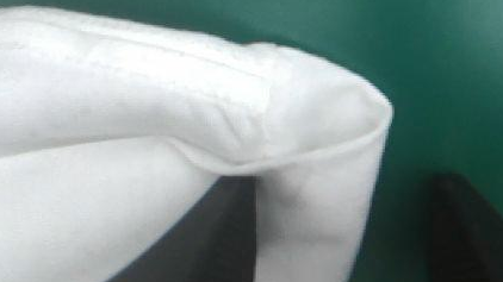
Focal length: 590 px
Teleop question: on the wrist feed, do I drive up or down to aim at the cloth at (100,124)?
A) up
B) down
A
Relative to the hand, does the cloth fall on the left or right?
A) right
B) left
B
